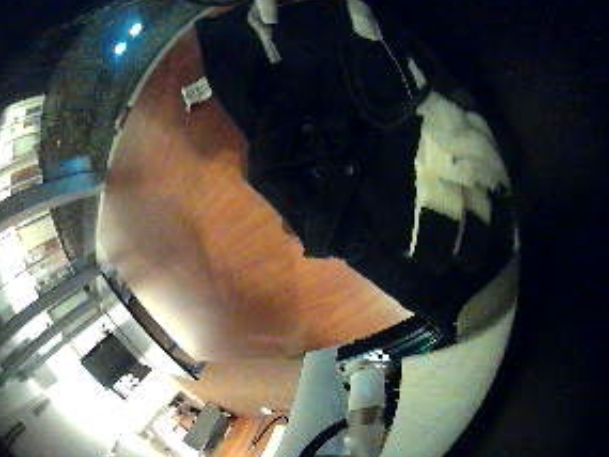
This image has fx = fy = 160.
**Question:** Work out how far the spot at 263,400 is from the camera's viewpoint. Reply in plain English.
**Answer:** In this image, the depth of the spot at 263,400 is roughly 1.905 m.

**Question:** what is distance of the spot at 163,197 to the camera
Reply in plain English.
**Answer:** Judging by eye, the spot at 163,197 is 0.203 m from the camera.

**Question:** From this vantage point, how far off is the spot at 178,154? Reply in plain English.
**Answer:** The distance between the camera and the spot at 178,154 comes out to 0.185 m.

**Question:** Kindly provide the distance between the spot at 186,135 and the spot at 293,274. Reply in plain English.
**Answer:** The actual distance between the spot at 186,135 and the spot at 293,274 is close to 0.261 m.

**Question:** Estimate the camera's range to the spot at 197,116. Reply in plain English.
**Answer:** From the viewpoint of this photo, the spot at 197,116 is 0.170 m away.

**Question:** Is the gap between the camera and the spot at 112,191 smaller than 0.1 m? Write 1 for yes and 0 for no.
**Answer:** 0

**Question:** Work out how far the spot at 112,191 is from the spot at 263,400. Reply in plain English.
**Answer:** Straight-line distance, the spot at 112,191 to the spot at 263,400: 3.708 m.

